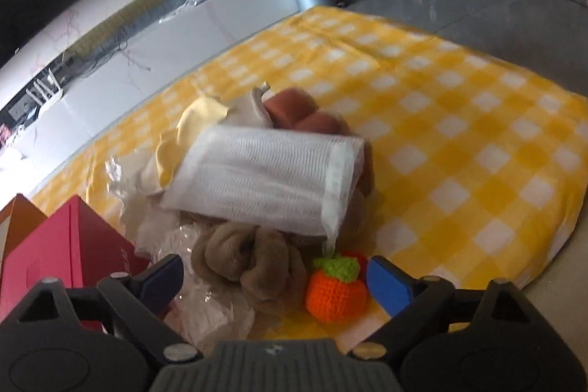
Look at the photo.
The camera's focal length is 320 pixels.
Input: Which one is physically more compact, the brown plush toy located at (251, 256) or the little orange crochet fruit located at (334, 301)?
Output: The little orange crochet fruit
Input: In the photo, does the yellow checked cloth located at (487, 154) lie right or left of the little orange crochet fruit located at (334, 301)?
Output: Right
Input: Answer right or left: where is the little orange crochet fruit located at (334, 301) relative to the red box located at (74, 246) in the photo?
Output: Right
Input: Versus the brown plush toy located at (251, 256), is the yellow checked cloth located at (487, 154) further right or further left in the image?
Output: Right
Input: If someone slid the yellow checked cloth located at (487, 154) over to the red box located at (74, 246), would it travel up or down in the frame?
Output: Down
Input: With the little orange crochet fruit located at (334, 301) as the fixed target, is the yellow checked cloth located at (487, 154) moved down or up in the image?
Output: Down
